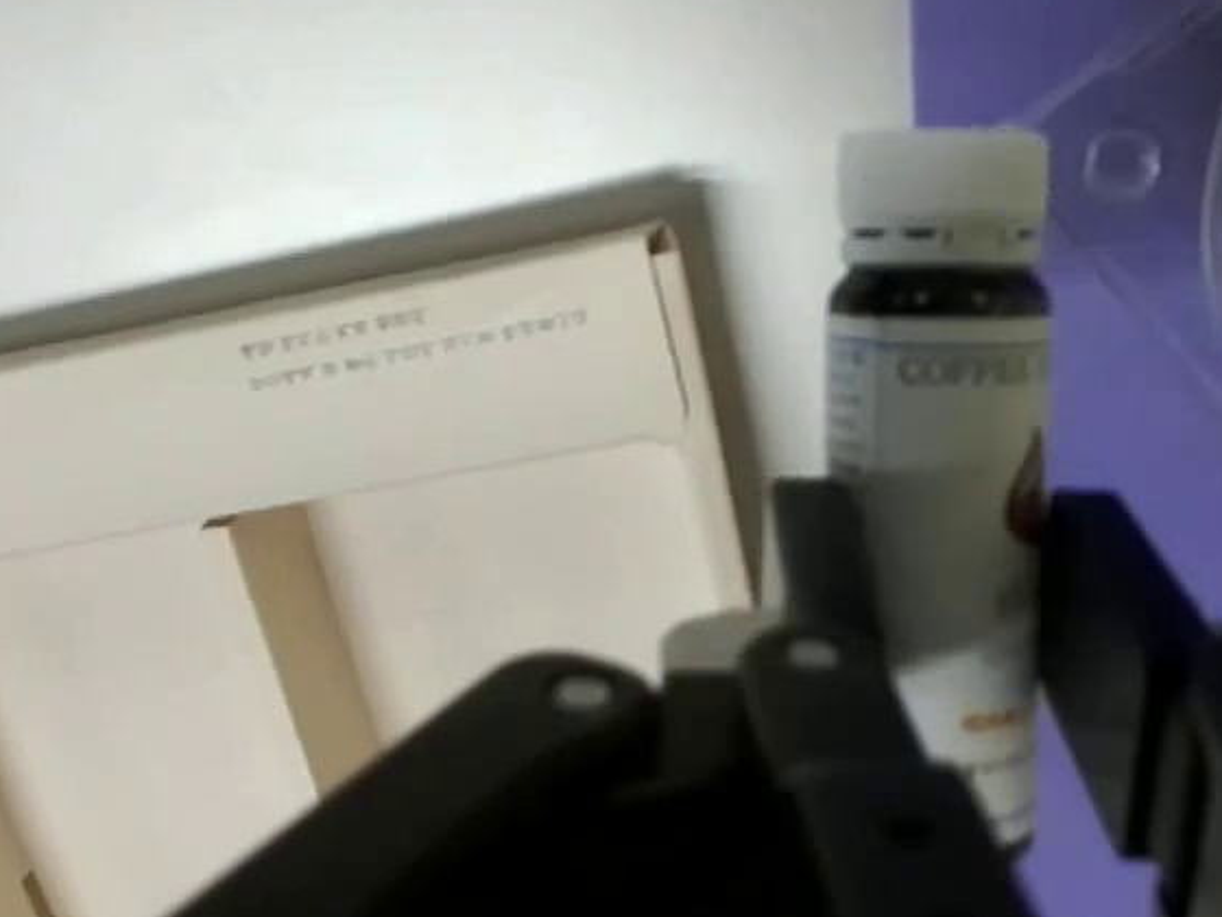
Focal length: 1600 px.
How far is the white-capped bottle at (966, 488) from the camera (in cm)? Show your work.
Physical size ~ 2.0 cm
Edge pixels: (852, 485), (1040, 490)
Apparent size = sqrt((1040 - 852)**2 + (490 - 485)**2) = 188 px
Depth = focal length * physical size / apparent size = 1600 * 2.0 / 188 = 17.0 cm
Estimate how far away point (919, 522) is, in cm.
16.6
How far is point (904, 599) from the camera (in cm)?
16.7
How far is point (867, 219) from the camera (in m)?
0.171
